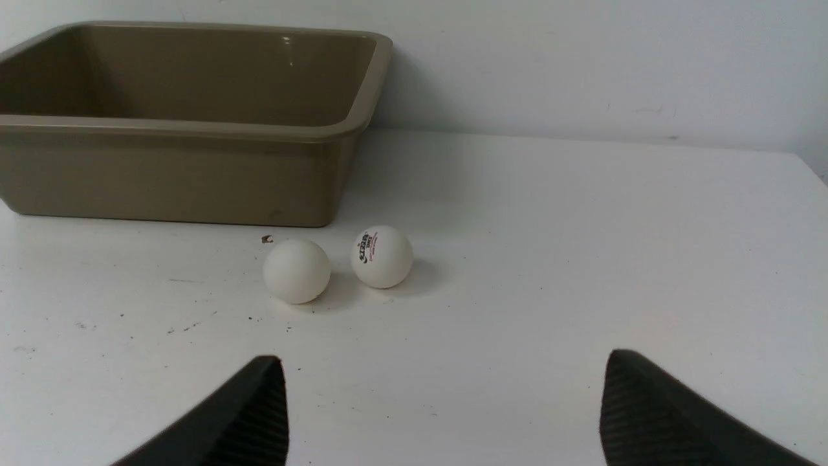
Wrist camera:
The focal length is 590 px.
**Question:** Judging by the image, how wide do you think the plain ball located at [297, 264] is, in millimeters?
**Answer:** That'd be about 40 mm.

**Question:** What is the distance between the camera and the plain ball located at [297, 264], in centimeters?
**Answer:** Somewhere near 35.1 cm.

